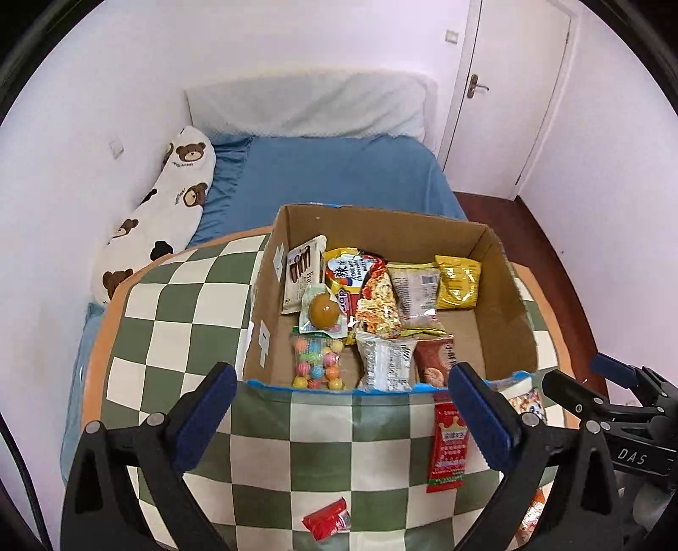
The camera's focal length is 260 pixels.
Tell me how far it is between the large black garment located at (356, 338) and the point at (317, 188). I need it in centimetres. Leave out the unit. No large black garment in view.
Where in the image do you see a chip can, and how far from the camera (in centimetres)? Not in view.
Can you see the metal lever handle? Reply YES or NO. YES.
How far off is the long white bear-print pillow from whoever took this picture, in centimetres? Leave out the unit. 92.6
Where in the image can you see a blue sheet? (339, 178)
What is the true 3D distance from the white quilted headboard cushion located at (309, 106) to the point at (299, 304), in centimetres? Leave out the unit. 140.7
